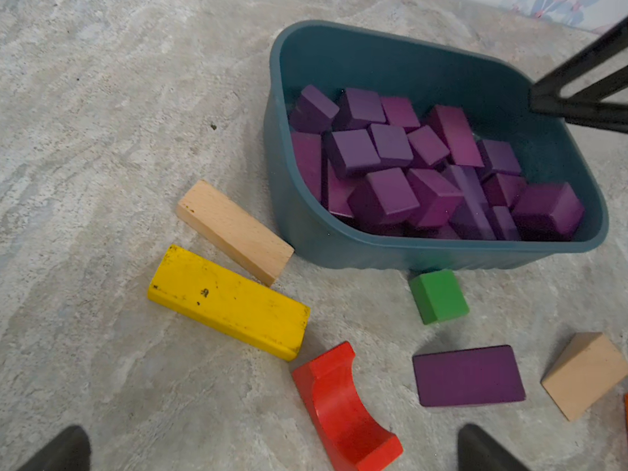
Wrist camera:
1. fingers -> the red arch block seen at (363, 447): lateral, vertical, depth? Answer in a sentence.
I'd say 4.4 centimeters right, 9.3 centimeters down and 6.1 centimeters forward.
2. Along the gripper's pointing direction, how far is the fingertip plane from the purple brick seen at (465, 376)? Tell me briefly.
Close to 10.0 centimeters.
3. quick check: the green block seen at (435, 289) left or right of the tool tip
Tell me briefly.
Right, that's it.
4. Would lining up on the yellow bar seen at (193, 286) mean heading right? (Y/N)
N
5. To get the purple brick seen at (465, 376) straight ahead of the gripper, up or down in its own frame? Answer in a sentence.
To aim directly at the purple brick seen at (465, 376), the end effector must shift, in its own frame, down.
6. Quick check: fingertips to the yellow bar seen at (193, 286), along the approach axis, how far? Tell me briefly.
11.1 centimeters ahead.
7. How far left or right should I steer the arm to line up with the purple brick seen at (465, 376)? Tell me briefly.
About 11.2 centimeters right.
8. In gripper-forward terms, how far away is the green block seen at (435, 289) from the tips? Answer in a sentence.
I'd say 14.9 centimeters.
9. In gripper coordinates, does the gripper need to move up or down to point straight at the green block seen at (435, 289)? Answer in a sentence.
In gripper coordinates, pointing straight at the green block seen at (435, 289) requires the gripper to move down.
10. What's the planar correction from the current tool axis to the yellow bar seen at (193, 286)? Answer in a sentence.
The in-plane displacement from the gripper axis to the yellow bar seen at (193, 286) amounts to 4.5 centimeters left and 3.7 centimeters down.
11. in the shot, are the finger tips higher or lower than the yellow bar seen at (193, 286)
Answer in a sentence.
The finger tips are lower in the shot.
